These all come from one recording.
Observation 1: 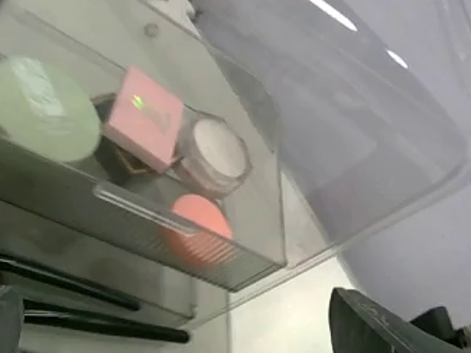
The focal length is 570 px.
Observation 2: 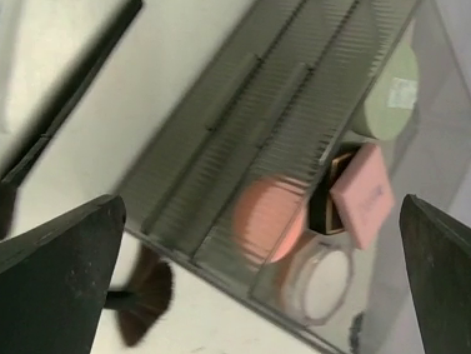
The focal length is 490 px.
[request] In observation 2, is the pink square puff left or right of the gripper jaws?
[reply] right
